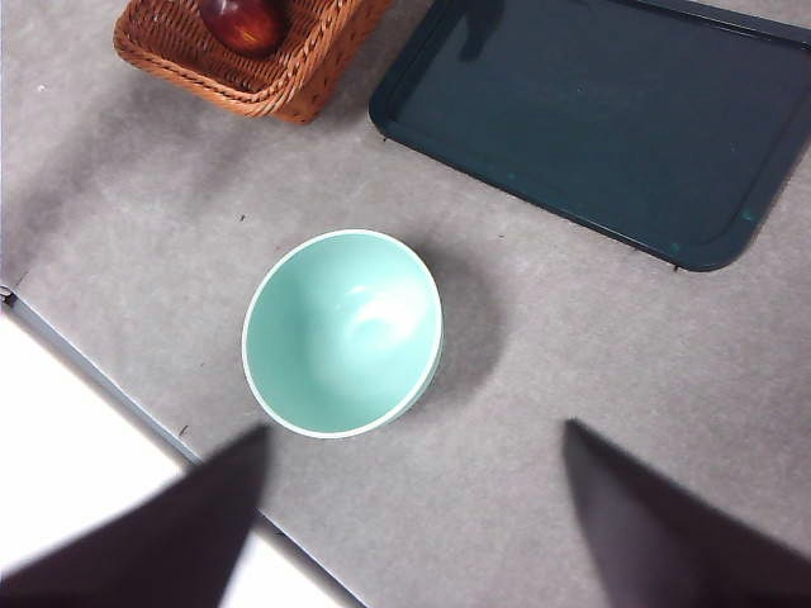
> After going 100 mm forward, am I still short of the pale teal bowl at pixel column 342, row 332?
yes
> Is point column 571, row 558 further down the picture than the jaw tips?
Yes.
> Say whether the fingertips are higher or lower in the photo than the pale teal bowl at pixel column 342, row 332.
The fingertips are lower in the photo.
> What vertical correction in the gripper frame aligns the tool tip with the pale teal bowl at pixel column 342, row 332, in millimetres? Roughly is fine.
In the gripper's own frame, the vertical correction needed to align with the pale teal bowl at pixel column 342, row 332 is 82 mm down.
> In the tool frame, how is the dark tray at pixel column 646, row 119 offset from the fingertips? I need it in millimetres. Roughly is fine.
In the tool frame, the offset from the fingertips to the dark tray at pixel column 646, row 119 is 142 mm to the right, 49 mm up and 267 mm forward.
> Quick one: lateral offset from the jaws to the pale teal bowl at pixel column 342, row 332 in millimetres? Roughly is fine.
The left/right displacement of the pale teal bowl at pixel column 342, row 332 relative to the tool tip is 48 mm to the left.
